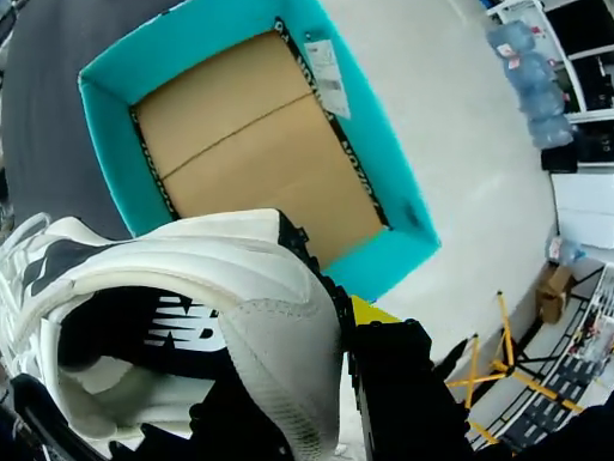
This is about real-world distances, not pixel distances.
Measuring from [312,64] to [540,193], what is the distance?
2.502 meters

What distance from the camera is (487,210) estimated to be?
1442mm

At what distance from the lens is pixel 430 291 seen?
56.17 inches

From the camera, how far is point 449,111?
1.263 meters

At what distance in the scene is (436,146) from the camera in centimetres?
127.9

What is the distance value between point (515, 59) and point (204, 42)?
7.491ft

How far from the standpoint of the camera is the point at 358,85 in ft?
0.784

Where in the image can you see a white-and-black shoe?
(188,308)

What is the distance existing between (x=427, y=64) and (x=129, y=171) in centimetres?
163.6

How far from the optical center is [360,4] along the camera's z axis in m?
1.035

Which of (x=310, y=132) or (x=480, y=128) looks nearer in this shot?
(x=310, y=132)

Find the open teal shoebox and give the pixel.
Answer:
(109, 134)

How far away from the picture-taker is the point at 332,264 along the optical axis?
1.324 ft

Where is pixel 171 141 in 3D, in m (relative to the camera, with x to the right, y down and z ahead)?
(-0.209, -0.128, 0.330)

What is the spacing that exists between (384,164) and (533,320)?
10.162ft

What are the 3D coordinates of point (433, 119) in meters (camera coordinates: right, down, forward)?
(0.736, -0.646, 1.248)

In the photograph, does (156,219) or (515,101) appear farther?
(515,101)

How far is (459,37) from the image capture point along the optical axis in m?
1.187

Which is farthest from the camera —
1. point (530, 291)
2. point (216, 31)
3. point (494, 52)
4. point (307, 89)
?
point (530, 291)
